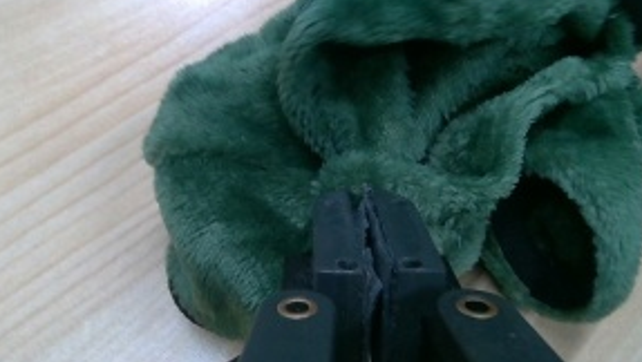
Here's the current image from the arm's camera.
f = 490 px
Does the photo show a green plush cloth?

Yep

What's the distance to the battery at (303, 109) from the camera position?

I can't tell, because I don't see any battery.

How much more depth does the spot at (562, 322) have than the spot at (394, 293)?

81 mm

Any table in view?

Yep

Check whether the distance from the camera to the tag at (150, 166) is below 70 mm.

I don't see a tag.

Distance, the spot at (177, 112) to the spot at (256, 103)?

21 mm

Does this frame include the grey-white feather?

Nope

